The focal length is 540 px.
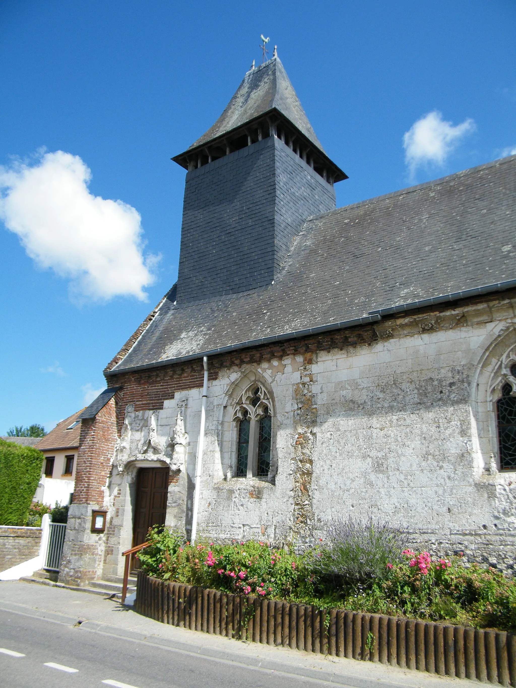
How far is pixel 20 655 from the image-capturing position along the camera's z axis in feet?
20.9

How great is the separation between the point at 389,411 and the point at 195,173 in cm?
1048

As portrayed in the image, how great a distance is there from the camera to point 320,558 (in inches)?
305

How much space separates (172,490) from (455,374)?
19.8 feet

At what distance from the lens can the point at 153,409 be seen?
12.1 m

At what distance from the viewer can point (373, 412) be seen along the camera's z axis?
873 cm

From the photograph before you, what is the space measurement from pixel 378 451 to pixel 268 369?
2794 mm

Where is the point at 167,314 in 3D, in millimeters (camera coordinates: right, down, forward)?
(-2391, -782, 14391)

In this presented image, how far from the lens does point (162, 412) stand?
39.2ft

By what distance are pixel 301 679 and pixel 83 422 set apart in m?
8.42

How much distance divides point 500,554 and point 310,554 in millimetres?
2567

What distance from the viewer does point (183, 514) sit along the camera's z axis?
35.3 ft

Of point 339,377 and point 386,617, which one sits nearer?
point 386,617

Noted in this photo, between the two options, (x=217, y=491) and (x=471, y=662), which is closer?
(x=471, y=662)

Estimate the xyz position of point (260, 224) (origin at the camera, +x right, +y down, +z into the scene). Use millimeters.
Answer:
(54, -3017, 13641)

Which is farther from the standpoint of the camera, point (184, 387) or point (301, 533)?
point (184, 387)

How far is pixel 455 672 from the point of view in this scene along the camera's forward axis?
19.0 ft

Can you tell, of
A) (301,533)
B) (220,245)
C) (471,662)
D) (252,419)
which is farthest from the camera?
(220,245)

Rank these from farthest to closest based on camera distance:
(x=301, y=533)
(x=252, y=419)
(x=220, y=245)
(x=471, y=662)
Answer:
1. (x=220, y=245)
2. (x=252, y=419)
3. (x=301, y=533)
4. (x=471, y=662)

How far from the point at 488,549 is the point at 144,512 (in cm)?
748

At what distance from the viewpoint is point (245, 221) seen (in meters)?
14.0

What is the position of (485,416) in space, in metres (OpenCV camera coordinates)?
(3.29, 1.04, 7.82)

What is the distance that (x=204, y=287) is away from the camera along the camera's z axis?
14.0m
